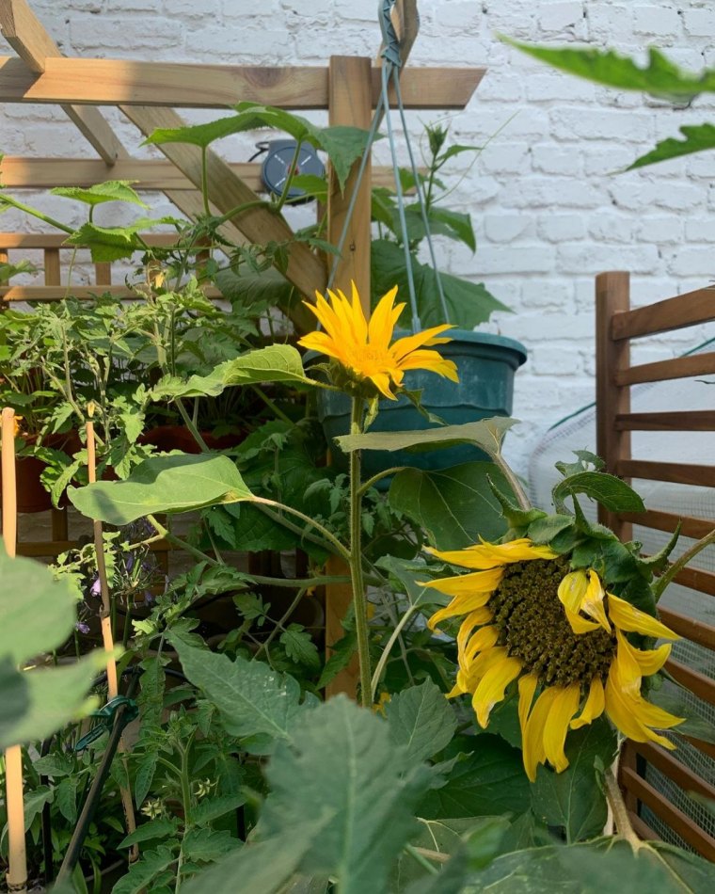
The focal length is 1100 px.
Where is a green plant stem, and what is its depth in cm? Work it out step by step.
Location: (358, 555)
Endpoints: (353, 400), (364, 705)
Span in pixels = sqrt((364 - 353)**2 + (705 - 400)**2) = 305 px
Physical span ~ 29.4 cm
Depth = focal length * physical span / span in pixels = 1100 * 29.4 / 305 = 106.0 cm
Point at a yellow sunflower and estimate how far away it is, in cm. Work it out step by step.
Location: (550, 646)
Endpoints: (430, 550), (673, 746)
Span in pixels = sqrt((673 - 430)**2 + (746 - 550)**2) = 312 px
Physical span ~ 26.7 cm
Depth = focal length * physical span / span in pixels = 1100 * 26.7 / 312 = 94.1 cm
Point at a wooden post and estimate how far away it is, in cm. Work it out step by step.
Location: (358, 272)
Endpoints: (340, 691), (354, 60)
Span in pixels = sqrt((354 - 340)**2 + (691 - 60)**2) = 631 px
Physical span ~ 93.8 cm
Depth = focal length * physical span / span in pixels = 1100 * 93.8 / 631 = 163.5 cm
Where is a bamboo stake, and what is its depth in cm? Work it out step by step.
Location: (108, 629)
Endpoints: (89, 407), (131, 862)
Span in pixels = sqrt((131 - 89)**2 + (862 - 407)**2) = 457 px
Physical span ~ 48.1 cm
Depth = focal length * physical span / span in pixels = 1100 * 48.1 / 457 = 115.8 cm
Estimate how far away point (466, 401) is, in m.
1.414
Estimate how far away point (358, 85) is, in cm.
162.8
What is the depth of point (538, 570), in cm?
94.8
